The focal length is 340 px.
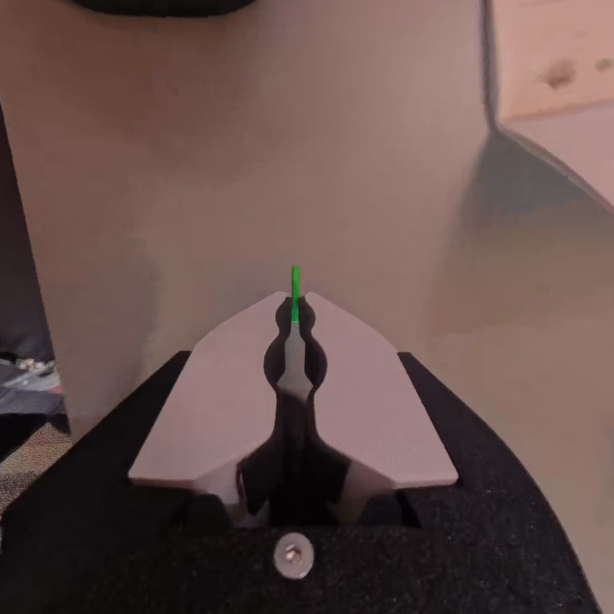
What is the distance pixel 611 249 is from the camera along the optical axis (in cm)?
18.1

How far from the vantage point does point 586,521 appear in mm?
204

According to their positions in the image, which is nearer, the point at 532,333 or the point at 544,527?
the point at 544,527

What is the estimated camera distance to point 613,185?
0.121m

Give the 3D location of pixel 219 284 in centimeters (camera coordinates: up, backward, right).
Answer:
(1.2, -17.9, -4.6)

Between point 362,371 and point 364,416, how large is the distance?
0.048 ft

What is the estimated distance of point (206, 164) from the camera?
0.171 metres

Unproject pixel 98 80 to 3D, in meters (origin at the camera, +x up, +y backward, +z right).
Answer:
(0.106, -0.164, -0.099)

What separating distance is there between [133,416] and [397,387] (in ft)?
0.203

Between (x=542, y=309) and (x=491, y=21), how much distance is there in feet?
0.460

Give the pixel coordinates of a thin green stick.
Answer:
(295, 294)

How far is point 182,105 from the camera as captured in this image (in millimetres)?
166

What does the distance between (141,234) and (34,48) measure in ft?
0.307

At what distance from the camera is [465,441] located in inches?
2.81

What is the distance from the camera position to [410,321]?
185 millimetres

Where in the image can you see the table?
(201, 175)

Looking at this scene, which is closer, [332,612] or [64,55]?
[332,612]

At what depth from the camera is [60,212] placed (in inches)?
6.76
